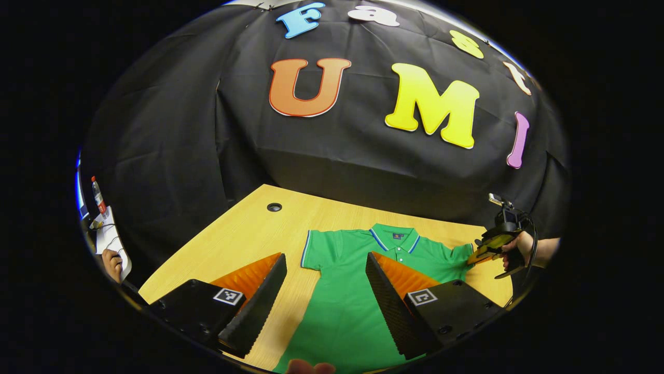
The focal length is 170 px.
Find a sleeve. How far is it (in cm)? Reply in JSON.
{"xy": [321, 253], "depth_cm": 38.9}
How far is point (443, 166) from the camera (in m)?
0.48
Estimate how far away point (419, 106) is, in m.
0.42
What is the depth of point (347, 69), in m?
0.43
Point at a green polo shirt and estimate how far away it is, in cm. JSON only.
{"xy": [337, 305], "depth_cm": 25.1}
